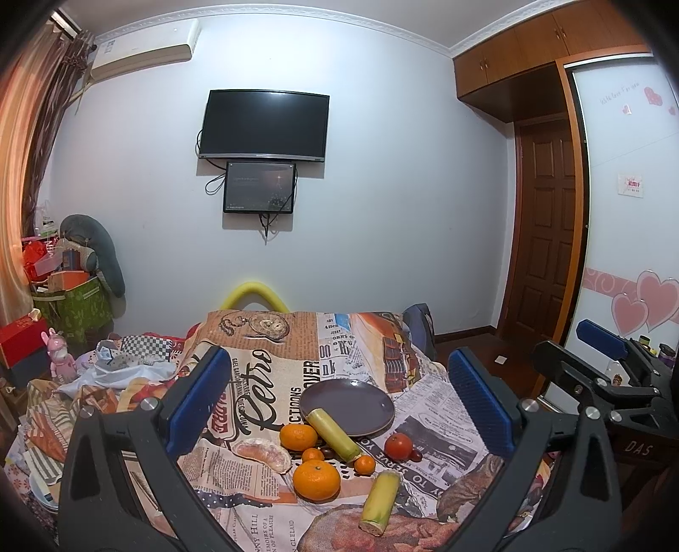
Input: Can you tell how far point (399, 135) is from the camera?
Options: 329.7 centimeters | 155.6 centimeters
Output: 155.6 centimeters
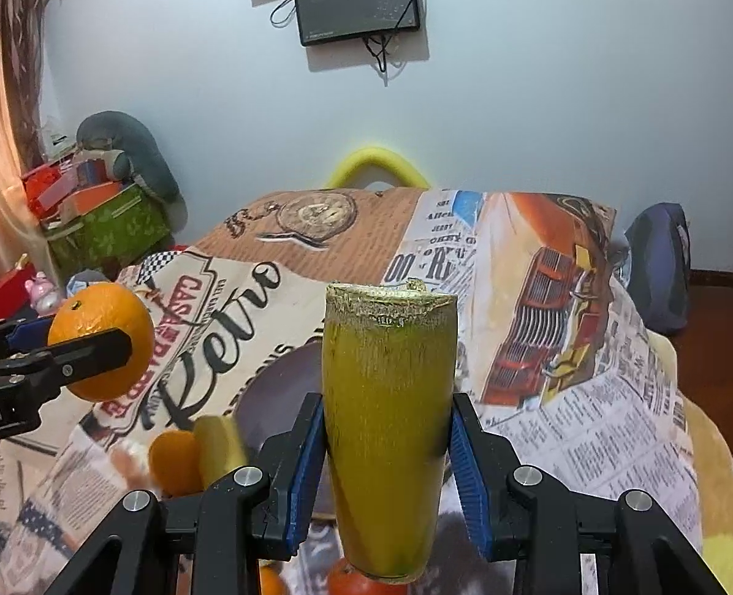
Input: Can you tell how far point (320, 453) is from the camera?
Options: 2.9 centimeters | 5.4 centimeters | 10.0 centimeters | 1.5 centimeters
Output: 10.0 centimeters
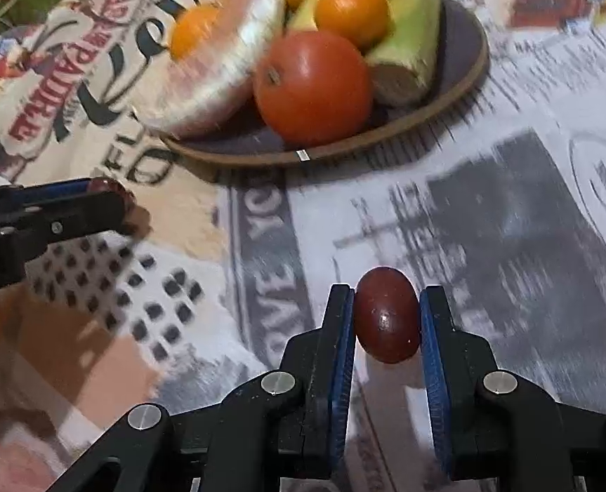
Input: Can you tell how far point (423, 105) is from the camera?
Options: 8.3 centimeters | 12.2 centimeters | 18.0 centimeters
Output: 18.0 centimeters
